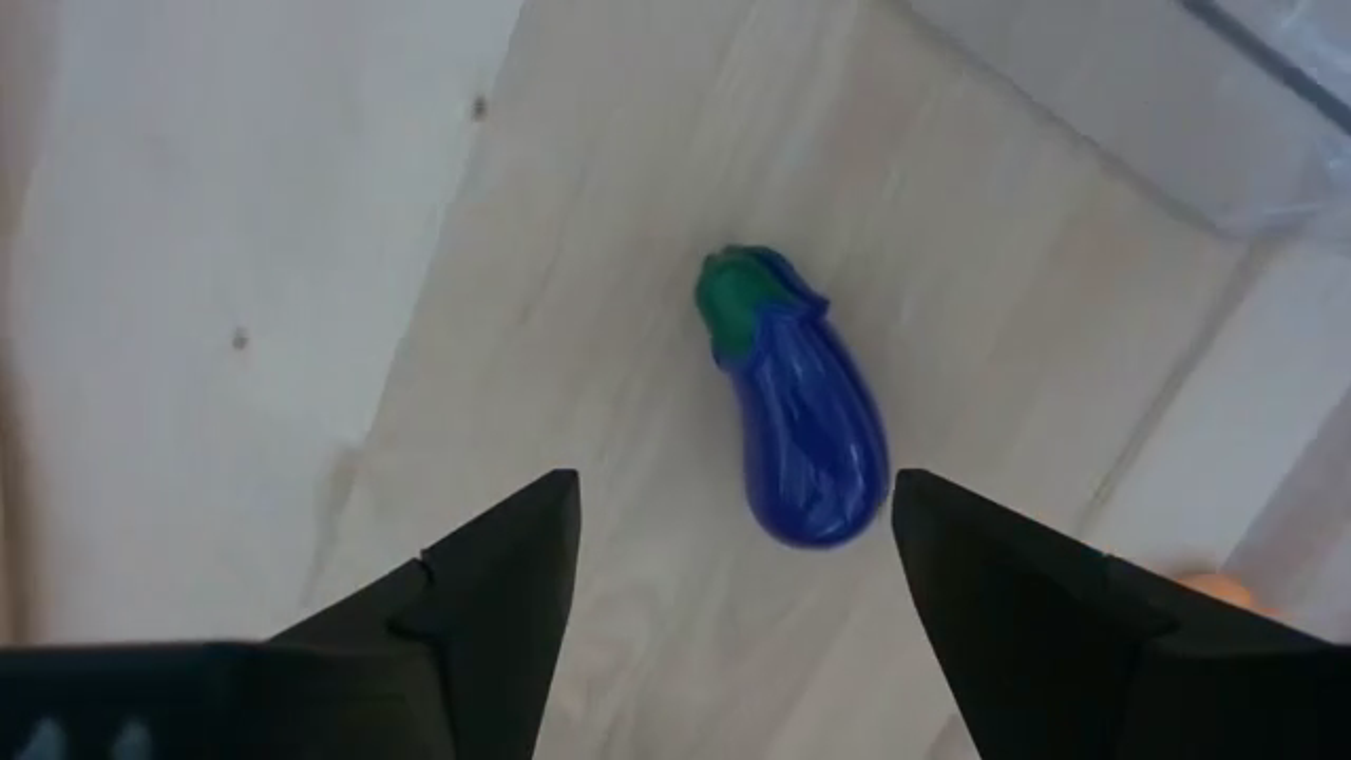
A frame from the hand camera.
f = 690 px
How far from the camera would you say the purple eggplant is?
6.2 in
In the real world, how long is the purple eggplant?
3.0 in
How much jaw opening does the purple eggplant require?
1.1 in
